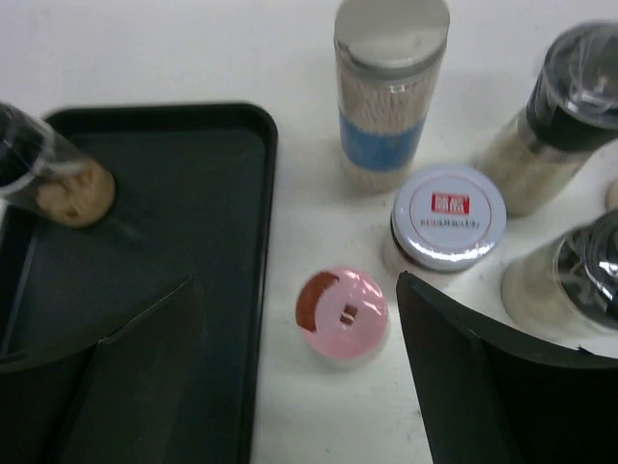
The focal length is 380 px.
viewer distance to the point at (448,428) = 95 mm.
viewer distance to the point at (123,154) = 362 mm.
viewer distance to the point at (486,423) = 74 mm.
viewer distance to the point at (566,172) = 240 mm.
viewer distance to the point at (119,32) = 411 mm.
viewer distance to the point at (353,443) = 267 mm.
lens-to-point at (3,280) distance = 320 mm.
